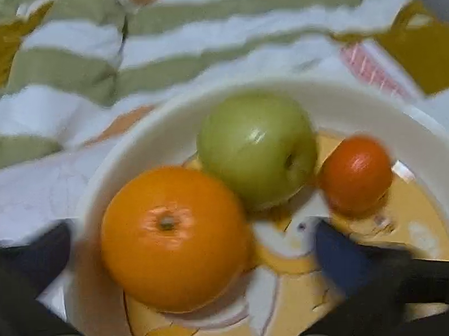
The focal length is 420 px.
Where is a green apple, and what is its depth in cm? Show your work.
Position in the image: (257, 151)
Edge pixels: (218, 105), (304, 188)
Size in pixels = sqrt((304 - 218)**2 + (188 - 105)**2) = 120 px
Real size ~ 5.4 cm
Distance from the camera = focal length * real size / size in pixels = 420 * 5.4 / 120 = 18.9 cm
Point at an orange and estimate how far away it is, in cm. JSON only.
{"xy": [174, 238], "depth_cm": 14.9}
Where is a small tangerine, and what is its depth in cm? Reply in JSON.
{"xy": [356, 173], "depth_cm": 18.0}
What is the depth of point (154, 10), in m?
0.66
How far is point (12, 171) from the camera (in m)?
0.26
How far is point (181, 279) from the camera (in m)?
0.15
